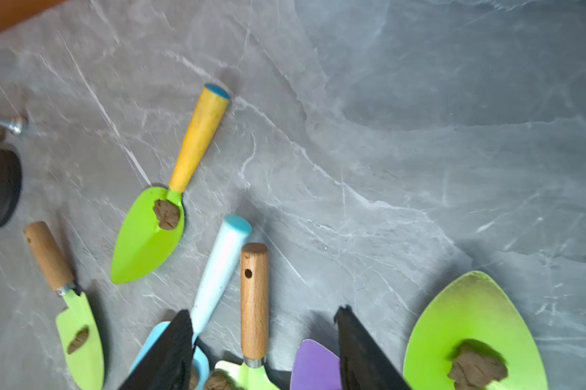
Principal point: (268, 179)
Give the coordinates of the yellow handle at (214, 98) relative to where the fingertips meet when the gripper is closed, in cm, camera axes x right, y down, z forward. [-4.4, -11.1, 13.0]
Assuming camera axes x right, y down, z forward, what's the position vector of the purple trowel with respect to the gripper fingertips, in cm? [3.7, 8.8, 9.8]
